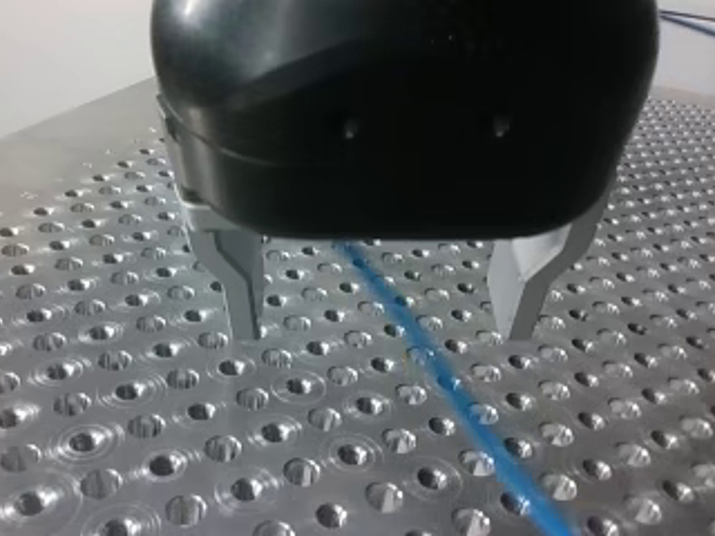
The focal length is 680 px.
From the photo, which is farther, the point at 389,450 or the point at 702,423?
the point at 702,423

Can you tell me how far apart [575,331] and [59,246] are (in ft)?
0.599

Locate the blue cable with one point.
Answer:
[452, 387]

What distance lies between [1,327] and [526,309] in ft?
0.475

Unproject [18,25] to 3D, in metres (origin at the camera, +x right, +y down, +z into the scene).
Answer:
(-0.641, -0.459, 1.281)

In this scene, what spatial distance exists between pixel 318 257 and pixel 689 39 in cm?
99.3

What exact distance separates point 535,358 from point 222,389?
0.326 feet

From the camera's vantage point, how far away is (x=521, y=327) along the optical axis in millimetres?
182

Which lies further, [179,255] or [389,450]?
[179,255]

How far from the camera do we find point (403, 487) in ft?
0.525

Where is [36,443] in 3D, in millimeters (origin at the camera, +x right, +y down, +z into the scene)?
(-74, 41, 154)

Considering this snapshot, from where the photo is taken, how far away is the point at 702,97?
0.635m

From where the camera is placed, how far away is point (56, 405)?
0.166m

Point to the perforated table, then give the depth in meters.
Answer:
[50, 391], 0.170 meters

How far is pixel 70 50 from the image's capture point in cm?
127.8

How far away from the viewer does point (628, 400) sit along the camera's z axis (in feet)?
0.673

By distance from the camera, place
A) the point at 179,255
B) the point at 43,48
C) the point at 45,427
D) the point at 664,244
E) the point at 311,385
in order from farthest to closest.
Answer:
the point at 43,48 > the point at 664,244 > the point at 179,255 > the point at 311,385 > the point at 45,427

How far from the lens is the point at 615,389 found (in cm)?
20.9

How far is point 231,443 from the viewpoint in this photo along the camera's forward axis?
0.164 meters
